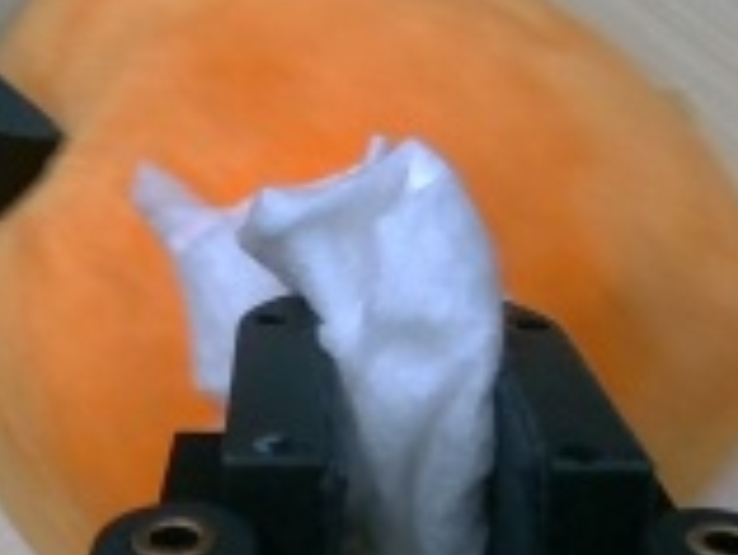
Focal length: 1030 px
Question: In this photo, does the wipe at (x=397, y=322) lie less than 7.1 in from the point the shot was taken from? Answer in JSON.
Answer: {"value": true}

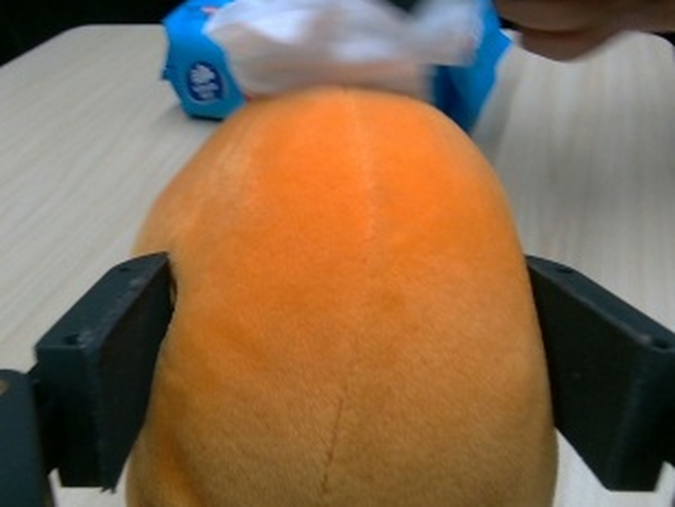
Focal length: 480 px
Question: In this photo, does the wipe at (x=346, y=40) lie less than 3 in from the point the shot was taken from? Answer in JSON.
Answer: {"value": false}

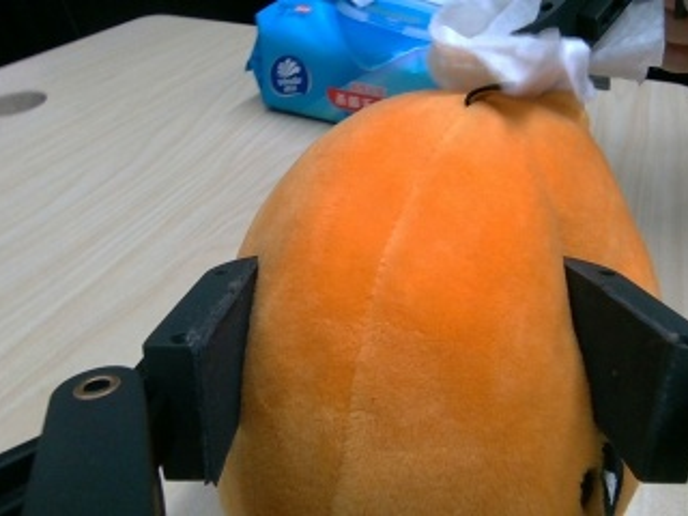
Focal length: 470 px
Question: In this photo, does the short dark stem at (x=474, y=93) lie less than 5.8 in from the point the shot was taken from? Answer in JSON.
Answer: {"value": true}

